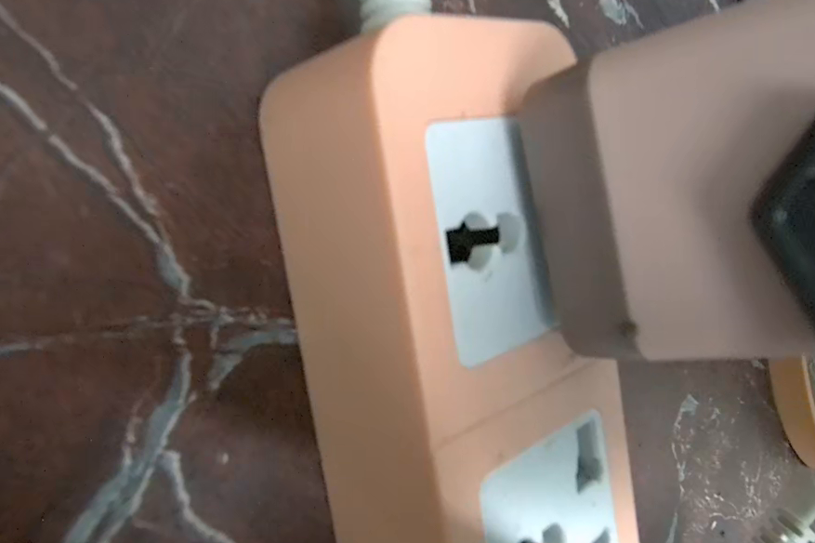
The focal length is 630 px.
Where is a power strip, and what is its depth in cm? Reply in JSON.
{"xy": [468, 422], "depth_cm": 9.3}
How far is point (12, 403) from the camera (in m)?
0.08
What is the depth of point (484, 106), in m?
0.09
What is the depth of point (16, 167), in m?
0.08
